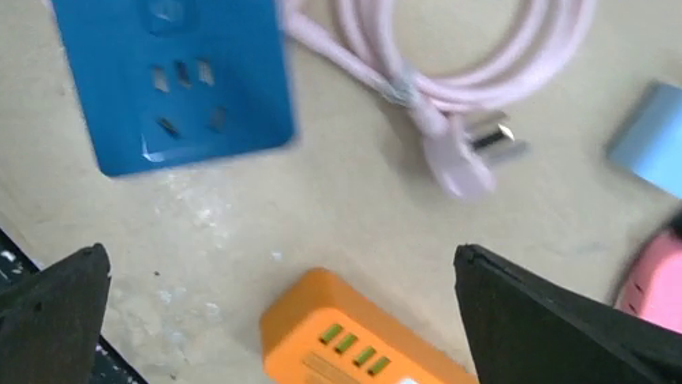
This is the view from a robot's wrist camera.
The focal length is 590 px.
**Would the blue cube adapter need a longer hook than the light blue charger to pull it in to the camera?**
No

**If a wipe transition reveals the image starting from the left edge, is the gripper revealed before or after the light blue charger?**
Before

**If the blue cube adapter's image x-coordinate (increasing rightward) were mistakenly reported using the orange power strip's, would the value be too small or too large?**
Too large

**Starting at the blue cube adapter in the picture, which direction, right or left, leads horizontally to the orange power strip?**
Right

**Suppose the image were accidentally flipped left-to-right. On which side of centre would the light blue charger then be, left or right?**
Left

**A laser rangefinder at the camera fires one pulse that strikes both the blue cube adapter and the orange power strip. Does the reflection off the blue cube adapter come back later?**
No

